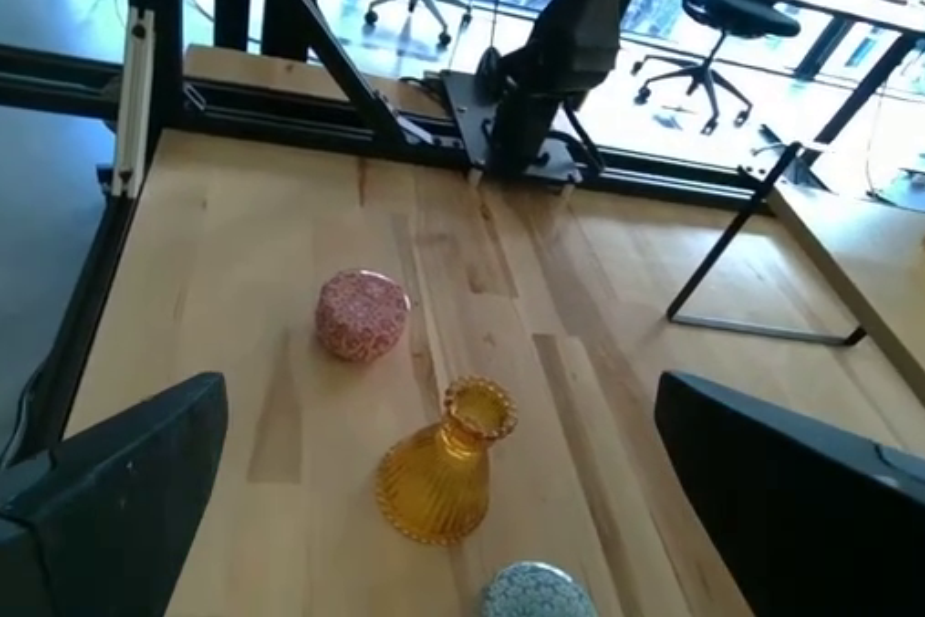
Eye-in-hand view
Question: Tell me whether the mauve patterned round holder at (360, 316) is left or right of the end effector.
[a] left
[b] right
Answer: [a] left

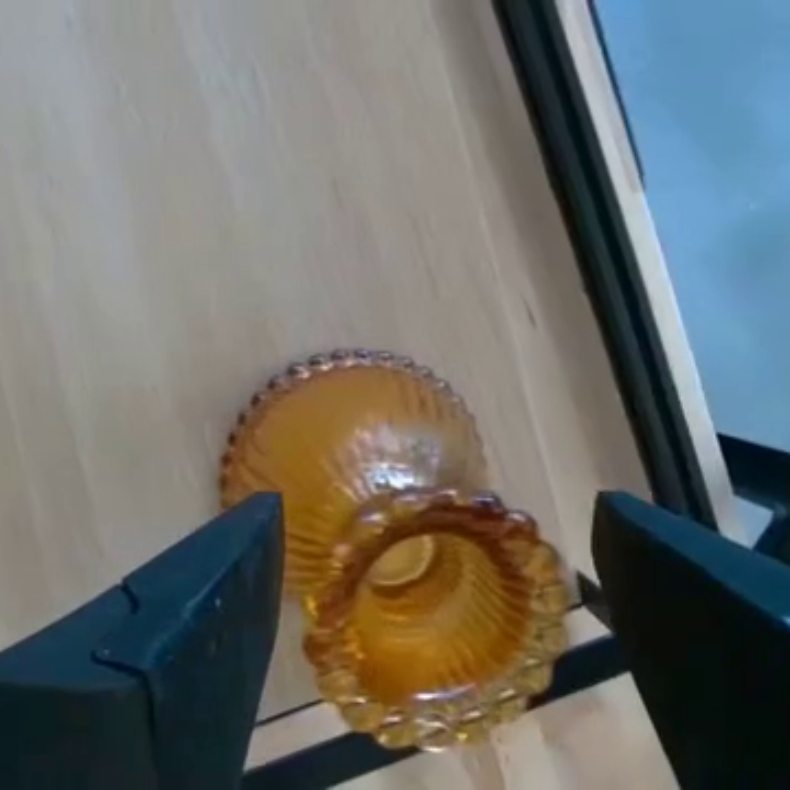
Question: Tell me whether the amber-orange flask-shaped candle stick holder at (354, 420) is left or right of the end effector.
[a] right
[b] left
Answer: [b] left

